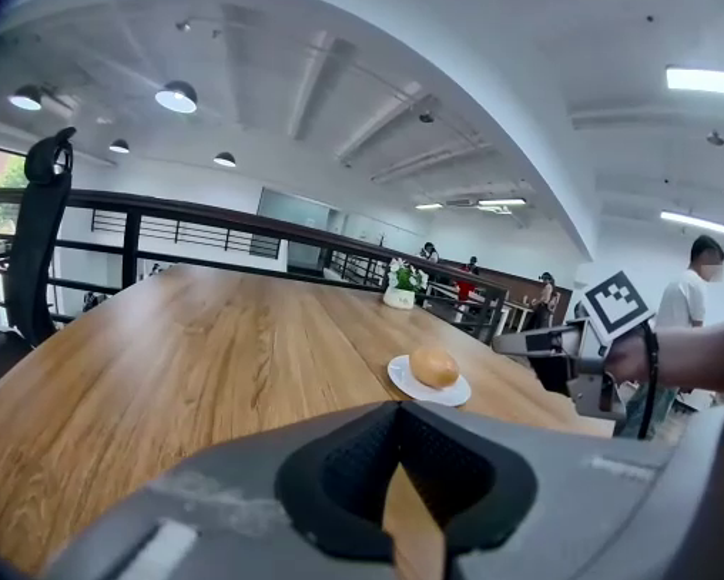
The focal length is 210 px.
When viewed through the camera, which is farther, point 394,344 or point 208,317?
point 394,344

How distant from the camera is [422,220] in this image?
5831mm

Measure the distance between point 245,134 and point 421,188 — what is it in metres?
4.854

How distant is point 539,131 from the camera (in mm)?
1363

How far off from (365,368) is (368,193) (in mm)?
6259

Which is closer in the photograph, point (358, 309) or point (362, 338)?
point (362, 338)

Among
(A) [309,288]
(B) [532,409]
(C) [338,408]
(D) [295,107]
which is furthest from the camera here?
(D) [295,107]

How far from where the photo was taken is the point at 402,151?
4228 mm

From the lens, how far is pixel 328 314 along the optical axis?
58.7 centimetres

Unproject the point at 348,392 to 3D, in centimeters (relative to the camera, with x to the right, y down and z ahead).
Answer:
(-2.1, 14.5, 28.9)

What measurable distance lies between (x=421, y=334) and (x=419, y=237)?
567.7 centimetres

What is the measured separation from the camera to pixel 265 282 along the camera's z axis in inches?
29.16

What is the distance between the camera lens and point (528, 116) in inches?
49.54

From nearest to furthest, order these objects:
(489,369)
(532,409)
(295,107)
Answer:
(532,409) < (489,369) < (295,107)

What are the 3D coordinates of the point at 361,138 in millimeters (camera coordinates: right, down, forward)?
(-84, -3267, 4099)

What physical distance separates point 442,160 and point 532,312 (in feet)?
12.091

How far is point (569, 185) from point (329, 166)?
5.467 m

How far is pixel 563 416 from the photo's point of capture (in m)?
0.267

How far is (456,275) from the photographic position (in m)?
1.325

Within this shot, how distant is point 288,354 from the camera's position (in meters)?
0.349

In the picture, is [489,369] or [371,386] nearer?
[371,386]

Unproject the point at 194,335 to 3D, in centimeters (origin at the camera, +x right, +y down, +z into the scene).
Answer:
(-28.1, 7.5, 31.5)

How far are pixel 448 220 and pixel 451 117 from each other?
11.480ft
